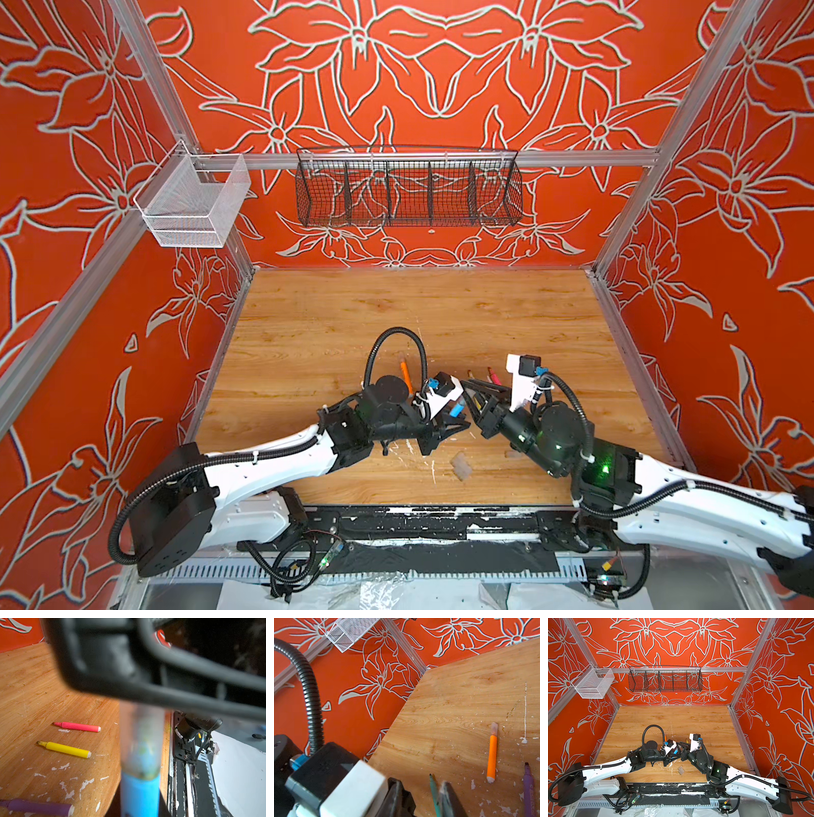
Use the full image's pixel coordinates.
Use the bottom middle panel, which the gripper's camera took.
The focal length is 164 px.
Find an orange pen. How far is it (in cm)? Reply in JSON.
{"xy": [492, 756], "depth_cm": 35.4}
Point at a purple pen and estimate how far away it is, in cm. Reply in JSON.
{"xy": [530, 804], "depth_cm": 26.1}
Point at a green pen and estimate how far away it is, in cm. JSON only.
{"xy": [435, 799], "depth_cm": 37.5}
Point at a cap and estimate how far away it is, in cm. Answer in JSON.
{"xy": [493, 728], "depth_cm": 39.8}
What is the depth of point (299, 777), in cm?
8.7
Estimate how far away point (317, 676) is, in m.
0.633
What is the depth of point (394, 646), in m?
0.871
